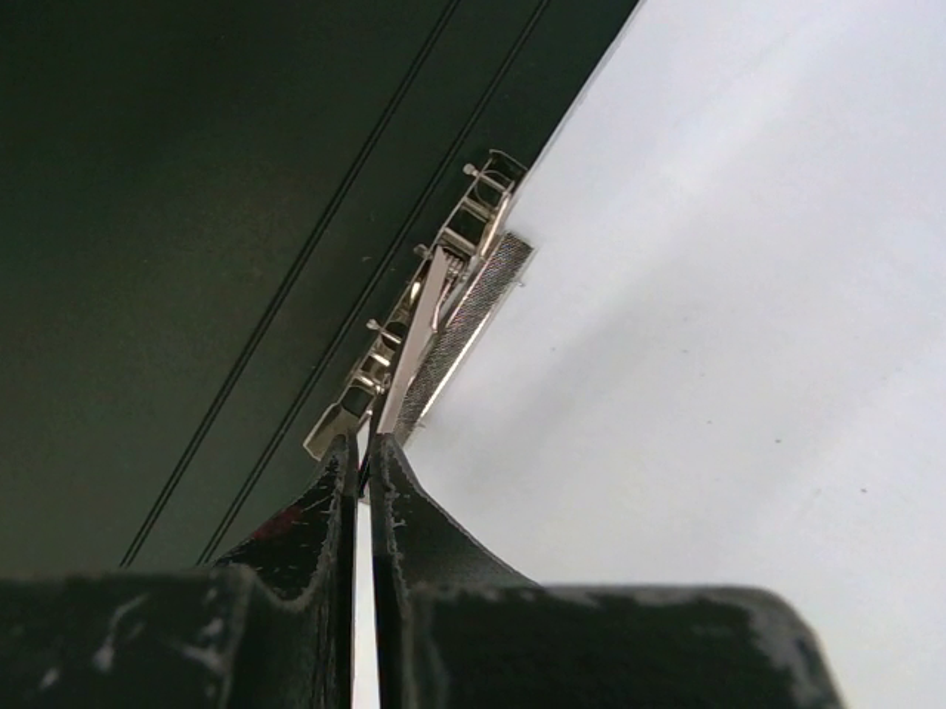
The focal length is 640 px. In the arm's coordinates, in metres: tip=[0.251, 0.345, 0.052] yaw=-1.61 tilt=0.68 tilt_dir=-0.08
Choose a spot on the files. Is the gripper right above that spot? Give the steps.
Files: at (763, 296)
Going straight down, the gripper lands at: (365, 405)
Error right in the image: about 0.115 m
Error up in the image: about 0.033 m
Image right, in the arm's axes = (cos(yaw), sin(yaw)) = (cos(-1.61), sin(-1.61)) = (-0.039, -0.999)
Image up, in the arm's axes = (-sin(yaw), cos(yaw)) = (0.999, -0.039)
Move = error right * image right + error up * image up = 0.115 * (-0.039, -0.999) + 0.033 * (0.999, -0.039) = (0.028, -0.116) m
Goal = tip + move = (0.251, 0.345) + (0.028, -0.116) = (0.279, 0.229) m
Distance to move = sqrt(0.028^2 + (-0.116)^2) = 0.119 m
Lined up (within 0.02 m)? 0.119 >= 0.02, so no
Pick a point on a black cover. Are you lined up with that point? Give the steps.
Black cover: at (53, 222)
Going straight down, the gripper lands at: (365, 405)
Error right in the image: about -0.084 m
Error up in the image: about 0.051 m
Image right, in the arm's axes = (cos(yaw), sin(yaw)) = (cos(-1.61), sin(-1.61)) = (-0.039, -0.999)
Image up, in the arm's axes = (-sin(yaw), cos(yaw)) = (0.999, -0.039)
Move = error right * image right + error up * image up = -0.084 * (-0.039, -0.999) + 0.051 * (0.999, -0.039) = (0.054, 0.082) m
Goal = tip + move = (0.251, 0.345) + (0.054, 0.082) = (0.305, 0.427) m
Distance to move = sqrt(0.054^2 + 0.082^2) = 0.098 m
Lined up (within 0.02 m)? 0.098 >= 0.02, so no
